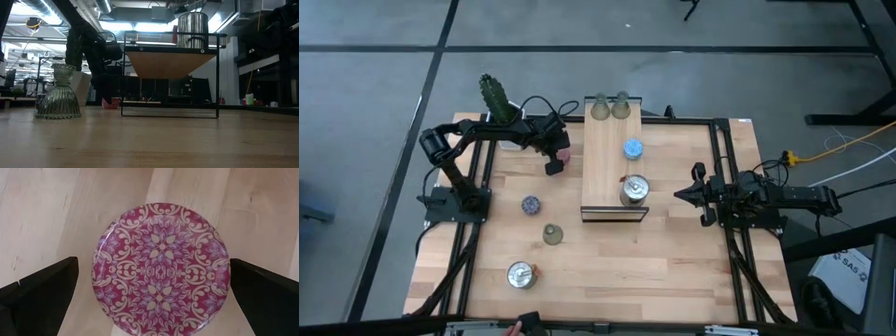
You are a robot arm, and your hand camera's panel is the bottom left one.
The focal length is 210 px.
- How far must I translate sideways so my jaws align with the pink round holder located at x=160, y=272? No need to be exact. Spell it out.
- Right: two millimetres.
